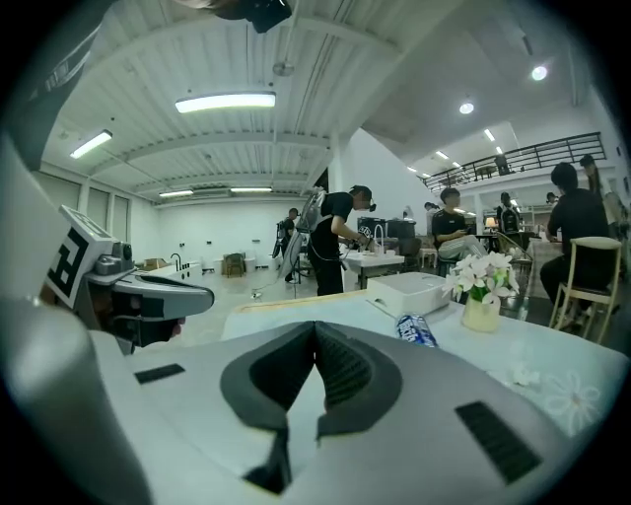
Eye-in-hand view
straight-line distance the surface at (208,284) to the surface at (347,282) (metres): 3.3
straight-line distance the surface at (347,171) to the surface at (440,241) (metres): 1.6
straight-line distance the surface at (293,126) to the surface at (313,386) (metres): 3.0
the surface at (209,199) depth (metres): 4.2
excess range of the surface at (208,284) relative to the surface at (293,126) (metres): 1.1
